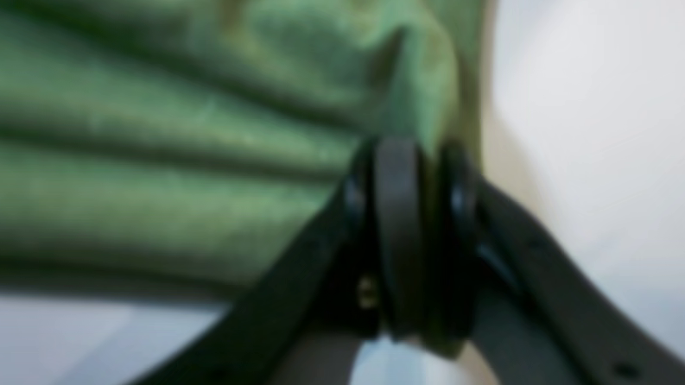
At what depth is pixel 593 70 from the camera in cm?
13.6

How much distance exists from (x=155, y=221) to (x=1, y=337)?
54 mm

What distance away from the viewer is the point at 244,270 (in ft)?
0.41

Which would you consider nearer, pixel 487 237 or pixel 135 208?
pixel 487 237

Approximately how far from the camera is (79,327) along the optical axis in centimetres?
13.6

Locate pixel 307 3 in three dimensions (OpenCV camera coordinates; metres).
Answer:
(-0.009, -0.050, 0.130)

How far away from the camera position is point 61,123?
0.14 metres

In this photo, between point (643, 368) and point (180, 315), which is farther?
point (180, 315)

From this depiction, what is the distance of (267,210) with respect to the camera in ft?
0.42

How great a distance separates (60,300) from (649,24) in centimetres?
18.6

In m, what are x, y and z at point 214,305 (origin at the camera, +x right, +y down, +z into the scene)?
(-0.032, 0.030, 0.130)

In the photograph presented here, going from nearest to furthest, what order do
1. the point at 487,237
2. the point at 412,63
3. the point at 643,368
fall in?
the point at 643,368 < the point at 487,237 < the point at 412,63

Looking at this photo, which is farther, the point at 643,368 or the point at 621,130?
the point at 621,130

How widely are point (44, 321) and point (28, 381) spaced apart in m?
0.02

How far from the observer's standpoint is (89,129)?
5.30 inches

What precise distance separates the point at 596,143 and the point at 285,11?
9.7cm

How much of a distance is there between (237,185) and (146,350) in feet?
0.16

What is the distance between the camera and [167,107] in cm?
13.4

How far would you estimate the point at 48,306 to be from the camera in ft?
0.45

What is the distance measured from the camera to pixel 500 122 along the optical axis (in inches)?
5.36

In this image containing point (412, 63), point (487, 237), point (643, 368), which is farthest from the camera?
point (412, 63)

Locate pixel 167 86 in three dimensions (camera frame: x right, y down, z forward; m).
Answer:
(-0.045, -0.028, 0.136)

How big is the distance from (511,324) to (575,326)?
17 millimetres
